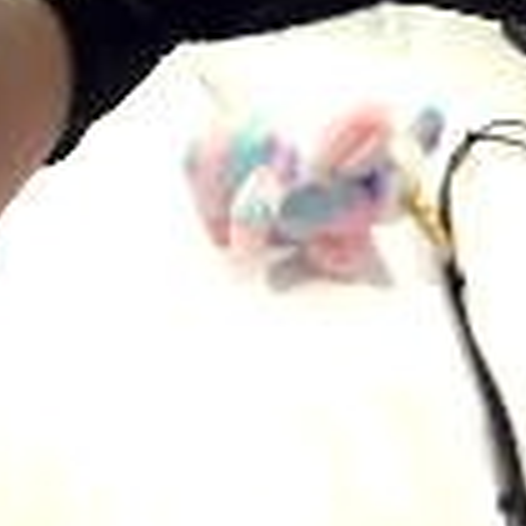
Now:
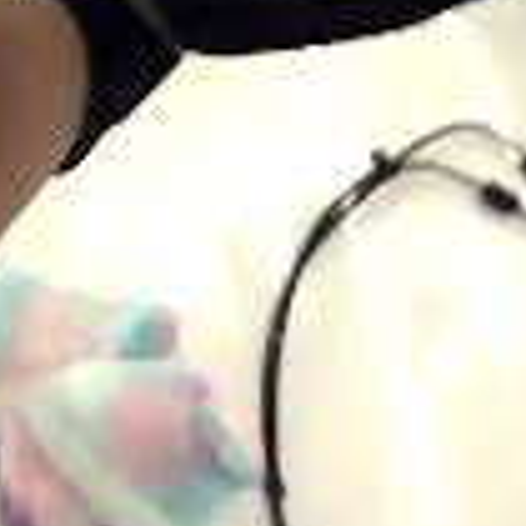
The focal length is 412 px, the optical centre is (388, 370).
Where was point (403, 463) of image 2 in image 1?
[522, 275]
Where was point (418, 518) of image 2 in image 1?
out of view
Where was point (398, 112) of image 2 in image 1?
[469, 119]
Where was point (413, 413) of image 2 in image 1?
[521, 249]
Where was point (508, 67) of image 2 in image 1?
out of view
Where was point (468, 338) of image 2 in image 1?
out of view
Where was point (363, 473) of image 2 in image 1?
[495, 279]
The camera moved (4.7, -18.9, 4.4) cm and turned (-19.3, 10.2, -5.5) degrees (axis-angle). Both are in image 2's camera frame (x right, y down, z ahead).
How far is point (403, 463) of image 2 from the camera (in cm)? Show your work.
Same point in image 1: (522, 275)
Lens distortion: too large to triangulate
Depth ~ 19.8 cm
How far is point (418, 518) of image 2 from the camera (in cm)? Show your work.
Same point in image 1: out of view, so can't triangulate
Depth ~ 19.7 cm
